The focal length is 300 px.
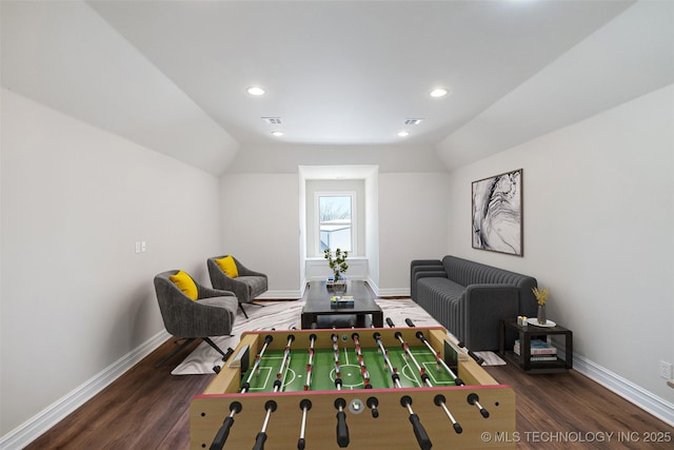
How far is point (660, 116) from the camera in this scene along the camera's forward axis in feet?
6.82

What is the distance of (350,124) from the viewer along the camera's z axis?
3.93 m

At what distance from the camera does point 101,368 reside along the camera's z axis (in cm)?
255

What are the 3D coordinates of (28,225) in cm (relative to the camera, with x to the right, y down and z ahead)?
(-198, 0, 194)

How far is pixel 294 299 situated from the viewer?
5445mm

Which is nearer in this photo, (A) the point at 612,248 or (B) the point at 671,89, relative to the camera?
(B) the point at 671,89

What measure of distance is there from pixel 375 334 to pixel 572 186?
2.47 m

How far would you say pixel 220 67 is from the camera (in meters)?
2.44

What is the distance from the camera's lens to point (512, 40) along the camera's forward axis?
2084 mm

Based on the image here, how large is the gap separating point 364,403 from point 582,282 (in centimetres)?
269

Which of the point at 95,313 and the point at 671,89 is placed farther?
the point at 95,313

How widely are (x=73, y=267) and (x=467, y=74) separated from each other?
3514mm

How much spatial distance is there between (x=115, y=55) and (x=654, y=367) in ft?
14.4

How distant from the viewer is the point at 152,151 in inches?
133

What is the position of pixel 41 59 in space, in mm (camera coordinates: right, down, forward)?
(-1789, -1001, 1825)

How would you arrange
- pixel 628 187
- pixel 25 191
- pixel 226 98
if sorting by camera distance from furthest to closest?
pixel 226 98, pixel 628 187, pixel 25 191

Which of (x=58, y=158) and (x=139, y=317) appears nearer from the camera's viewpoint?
(x=58, y=158)

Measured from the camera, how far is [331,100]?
10.2 ft

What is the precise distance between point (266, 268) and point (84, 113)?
361cm

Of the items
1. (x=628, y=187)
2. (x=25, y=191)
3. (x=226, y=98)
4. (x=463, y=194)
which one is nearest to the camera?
(x=25, y=191)

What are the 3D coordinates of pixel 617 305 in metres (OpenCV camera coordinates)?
(2.24, 0.64, 2.40)

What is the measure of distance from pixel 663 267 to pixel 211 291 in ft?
13.4

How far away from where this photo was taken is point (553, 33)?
6.53 feet
